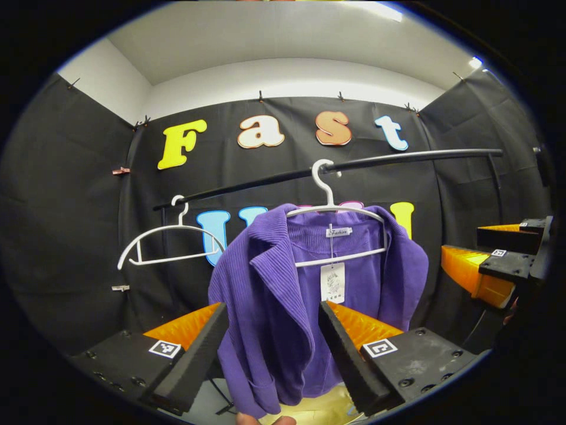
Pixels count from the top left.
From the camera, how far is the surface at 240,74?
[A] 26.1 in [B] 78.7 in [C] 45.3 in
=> C
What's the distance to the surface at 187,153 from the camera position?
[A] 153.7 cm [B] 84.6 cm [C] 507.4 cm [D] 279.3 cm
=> B
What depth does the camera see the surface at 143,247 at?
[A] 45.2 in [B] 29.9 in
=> B
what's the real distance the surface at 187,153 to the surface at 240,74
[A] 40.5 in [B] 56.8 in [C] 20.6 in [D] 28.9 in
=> A
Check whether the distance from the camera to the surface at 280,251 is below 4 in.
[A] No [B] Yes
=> A
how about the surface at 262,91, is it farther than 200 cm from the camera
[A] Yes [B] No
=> B
